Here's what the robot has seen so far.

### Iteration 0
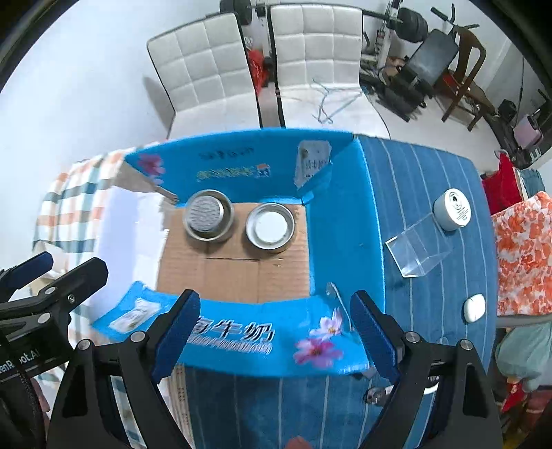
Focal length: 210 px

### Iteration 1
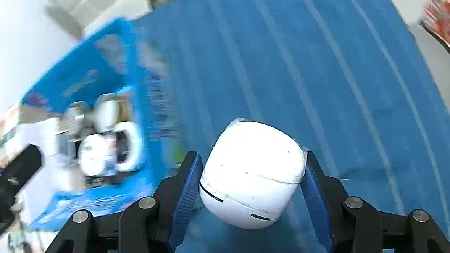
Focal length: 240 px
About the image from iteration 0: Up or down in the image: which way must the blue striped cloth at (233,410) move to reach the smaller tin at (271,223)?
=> up
